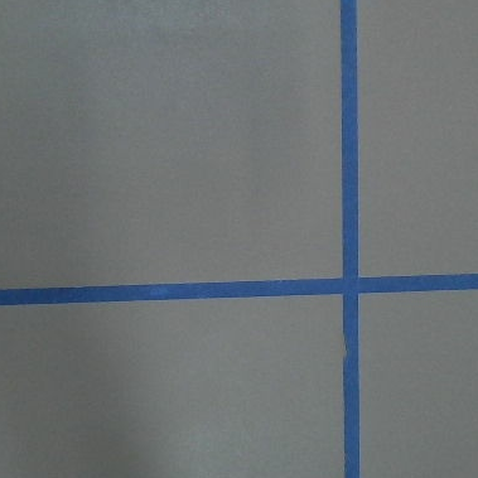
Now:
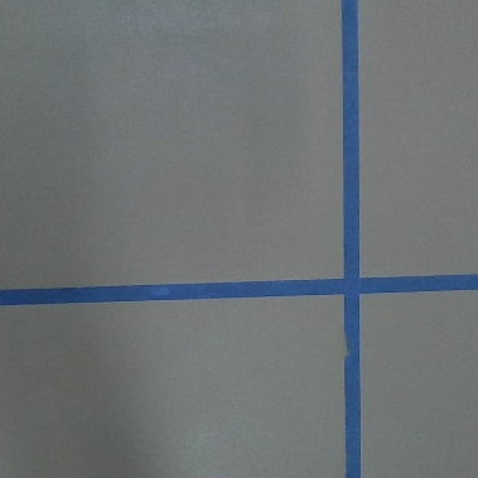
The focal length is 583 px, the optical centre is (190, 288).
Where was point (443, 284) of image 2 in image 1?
[442, 284]
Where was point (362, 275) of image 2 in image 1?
[361, 275]
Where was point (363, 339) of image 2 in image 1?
[362, 339]
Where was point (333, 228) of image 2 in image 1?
[332, 228]
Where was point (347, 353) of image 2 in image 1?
[346, 353]
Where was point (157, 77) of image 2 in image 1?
[154, 76]
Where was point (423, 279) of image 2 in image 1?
[421, 279]
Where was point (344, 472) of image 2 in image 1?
[343, 472]
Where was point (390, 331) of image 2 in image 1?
[389, 330]
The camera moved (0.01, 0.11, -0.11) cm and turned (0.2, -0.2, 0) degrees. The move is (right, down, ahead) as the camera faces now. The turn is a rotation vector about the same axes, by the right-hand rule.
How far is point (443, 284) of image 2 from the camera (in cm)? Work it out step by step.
Same point in image 1: (442, 284)
Lens distortion: small
With the camera's turn undone = (442, 284) rotated by (-0.2, 0.2, 0) degrees = (444, 286)
Shift in y = 286 - 284 = 2 px, too small to triangulate
Depth by eye ~ 37.0 cm
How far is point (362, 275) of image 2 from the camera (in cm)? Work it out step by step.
Same point in image 1: (361, 275)
Lens distortion: small
With the camera's turn undone = (361, 275) rotated by (-0.2, 0.2, 0) degrees = (363, 277)
Shift in y = 277 - 275 = 2 px, too small to triangulate
Depth by eye ~ 36.9 cm
